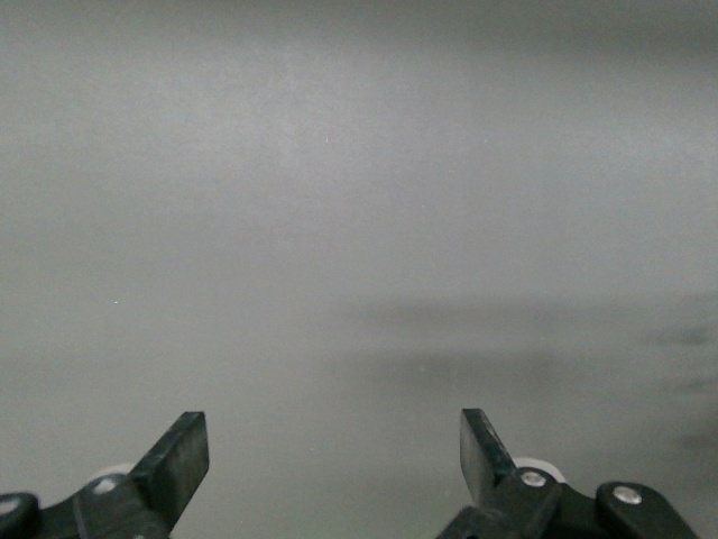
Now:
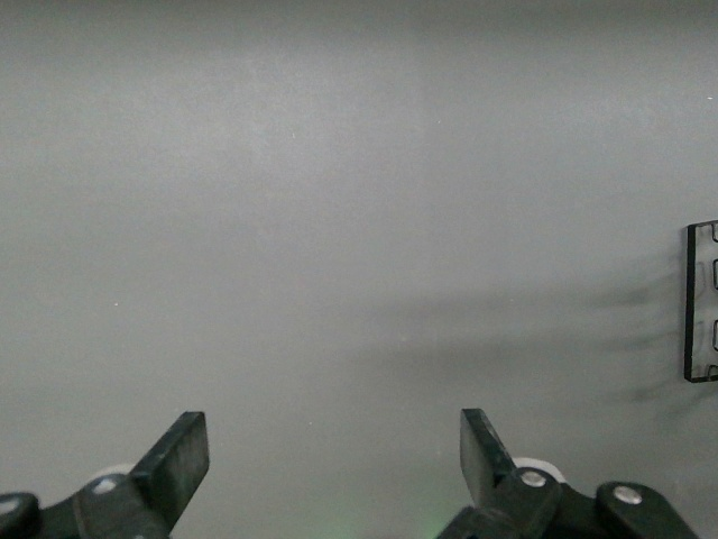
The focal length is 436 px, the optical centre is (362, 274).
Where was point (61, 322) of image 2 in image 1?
[53, 317]
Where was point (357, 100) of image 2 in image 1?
[400, 108]
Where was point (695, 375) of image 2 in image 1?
out of view
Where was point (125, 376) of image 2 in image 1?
[117, 381]
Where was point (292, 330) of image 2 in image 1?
[303, 349]
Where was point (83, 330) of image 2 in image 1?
[77, 328]
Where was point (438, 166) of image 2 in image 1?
[479, 188]
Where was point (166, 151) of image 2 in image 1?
[187, 143]
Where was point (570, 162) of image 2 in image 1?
[622, 197]
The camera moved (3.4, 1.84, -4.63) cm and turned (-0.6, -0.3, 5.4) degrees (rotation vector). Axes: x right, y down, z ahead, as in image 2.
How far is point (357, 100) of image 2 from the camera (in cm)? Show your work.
Same point in image 1: (400, 108)
Lens distortion: small
With the camera's turn undone = (400, 108) rotated by (0.6, 0.3, -5.4) degrees = (386, 100)
Shift in x = 386 - 357 = 29 px
Pixels from centre = 386 - 362 = 24 px
Depth = (focal length * move right - pixels from centre * move ahead) / shift = (436 * 3.4 - 24 * (-4.63)) / 29 = (1482.4 - (-111.12)) / 29 = 1593.52 / 29 = 54.9 cm
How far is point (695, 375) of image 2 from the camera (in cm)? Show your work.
Same point in image 1: out of view, so can't triangulate
Estimated depth ~ 61.7 cm
